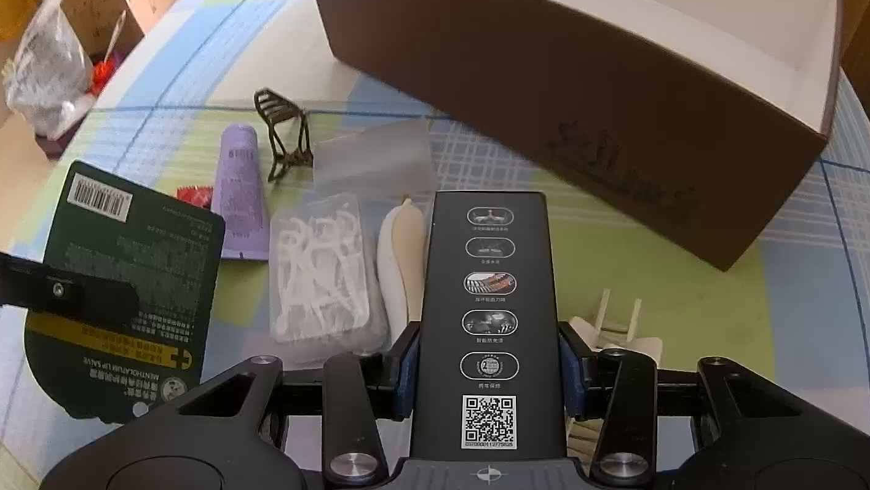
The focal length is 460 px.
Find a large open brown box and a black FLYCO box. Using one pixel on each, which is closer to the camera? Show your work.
Large open brown box: at (551, 72), depth ≈ 21.9 cm
Black FLYCO box: at (489, 288), depth ≈ 11.7 cm
Comparison: 11.7 < 21.9
Closer: black FLYCO box
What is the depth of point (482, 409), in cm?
9.3
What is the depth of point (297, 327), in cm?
20.7
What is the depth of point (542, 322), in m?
0.110
